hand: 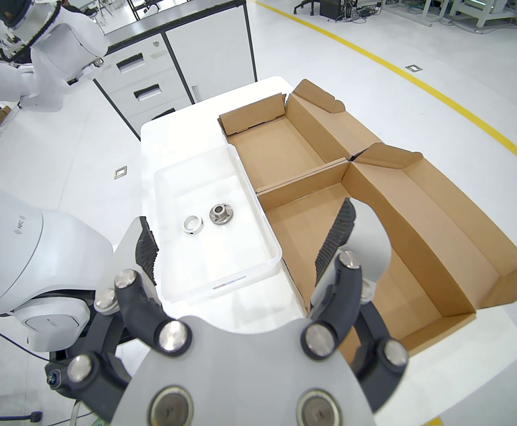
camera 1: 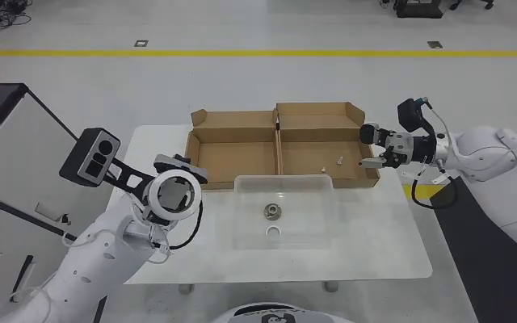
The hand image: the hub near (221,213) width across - 0.056 meters
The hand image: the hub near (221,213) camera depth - 0.438 meters
